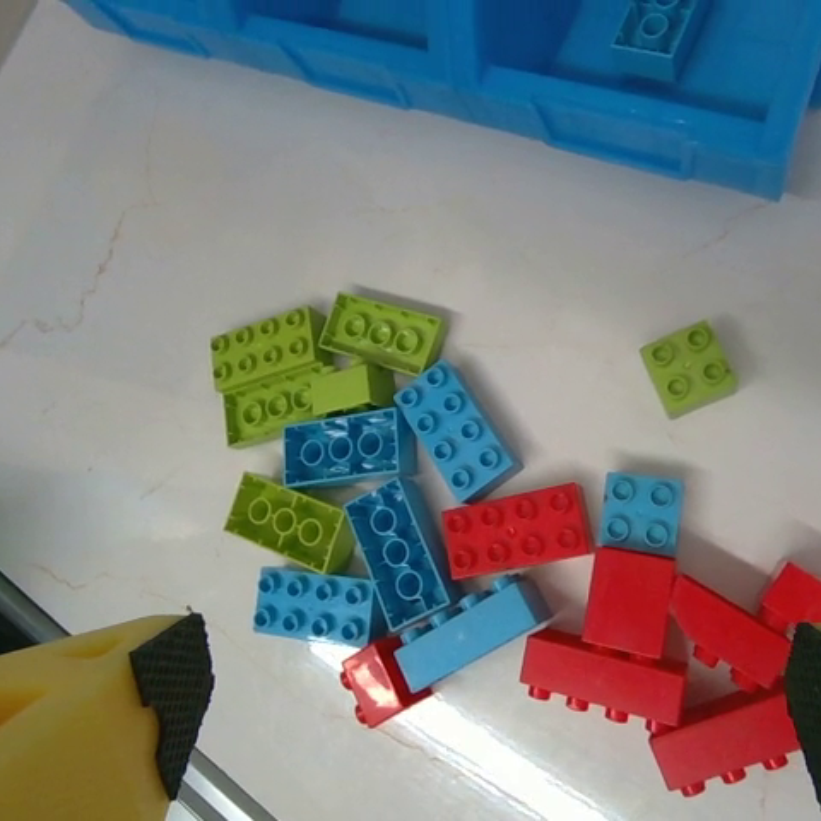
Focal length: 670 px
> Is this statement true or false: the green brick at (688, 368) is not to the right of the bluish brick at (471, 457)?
False
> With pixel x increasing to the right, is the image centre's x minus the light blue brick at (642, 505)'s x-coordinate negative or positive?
Negative
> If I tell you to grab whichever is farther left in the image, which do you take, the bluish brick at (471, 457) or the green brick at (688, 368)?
The bluish brick
